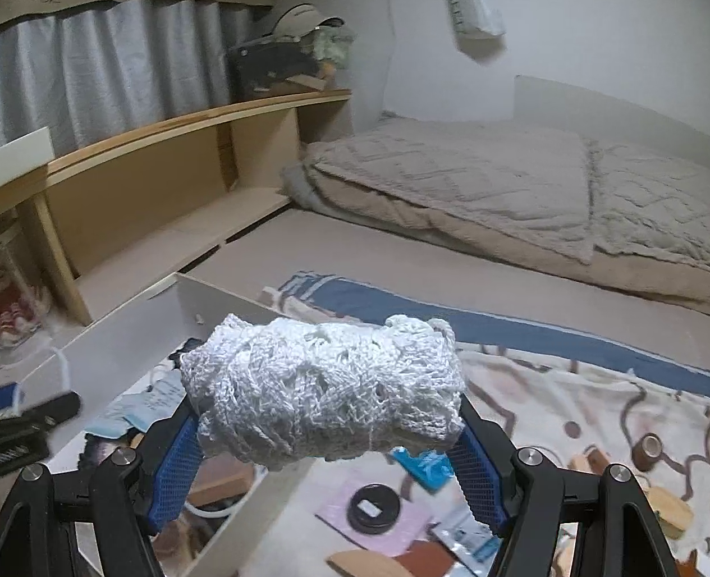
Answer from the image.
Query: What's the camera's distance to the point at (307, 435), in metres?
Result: Roughly 0.087 metres.
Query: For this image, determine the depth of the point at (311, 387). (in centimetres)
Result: That's 8.8 centimetres.
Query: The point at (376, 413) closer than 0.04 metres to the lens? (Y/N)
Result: N.
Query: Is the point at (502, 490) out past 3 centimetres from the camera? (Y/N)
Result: Y.
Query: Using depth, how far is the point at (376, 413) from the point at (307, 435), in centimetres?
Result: Estimated: 1.9 centimetres.
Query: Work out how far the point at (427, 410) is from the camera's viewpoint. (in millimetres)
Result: Roughly 87 millimetres from the viewpoint.
